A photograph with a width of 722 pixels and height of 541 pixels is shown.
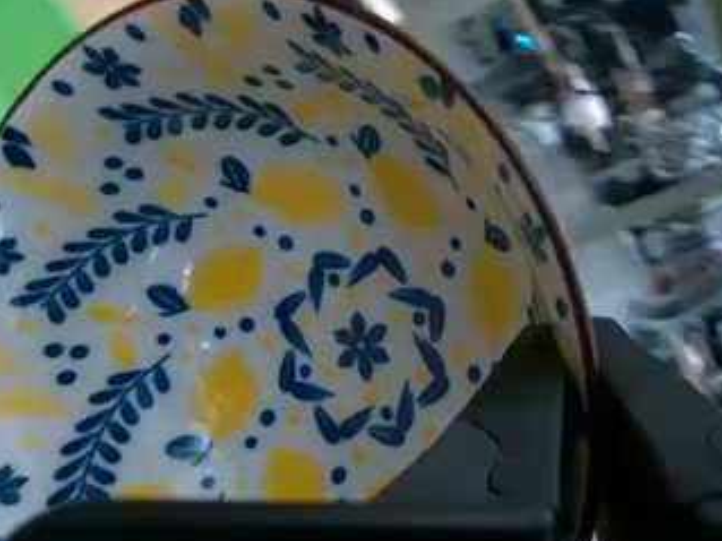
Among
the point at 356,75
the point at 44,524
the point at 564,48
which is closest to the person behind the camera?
the point at 44,524

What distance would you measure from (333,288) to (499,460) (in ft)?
0.29

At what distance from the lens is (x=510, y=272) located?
12.2 cm

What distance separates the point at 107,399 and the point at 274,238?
0.05 m

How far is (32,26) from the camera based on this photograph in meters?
0.31

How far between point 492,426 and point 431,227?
0.07 m

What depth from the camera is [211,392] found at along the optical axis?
160 mm

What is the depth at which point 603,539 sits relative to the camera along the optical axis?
0.08 meters

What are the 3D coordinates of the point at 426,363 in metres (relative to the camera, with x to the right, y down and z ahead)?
(0.013, 0.017, 0.140)

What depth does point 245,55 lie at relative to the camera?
129 mm

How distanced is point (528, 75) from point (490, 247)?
3023mm

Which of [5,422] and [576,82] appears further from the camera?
[576,82]

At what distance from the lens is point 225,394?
159mm

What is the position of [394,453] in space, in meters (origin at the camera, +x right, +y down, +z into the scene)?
(0.007, 0.035, 0.143)

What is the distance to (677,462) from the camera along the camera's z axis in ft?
0.20

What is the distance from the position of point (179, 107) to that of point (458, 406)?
76 millimetres

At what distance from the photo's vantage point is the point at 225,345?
160 mm

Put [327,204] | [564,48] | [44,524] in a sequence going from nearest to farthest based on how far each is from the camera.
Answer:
[44,524]
[327,204]
[564,48]

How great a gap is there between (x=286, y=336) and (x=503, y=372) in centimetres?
7.7

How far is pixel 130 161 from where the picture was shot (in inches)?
5.87

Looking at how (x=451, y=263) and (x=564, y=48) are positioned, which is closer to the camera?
(x=451, y=263)

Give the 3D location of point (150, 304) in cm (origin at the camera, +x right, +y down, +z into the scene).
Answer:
(-4.2, 0.7, 16.0)
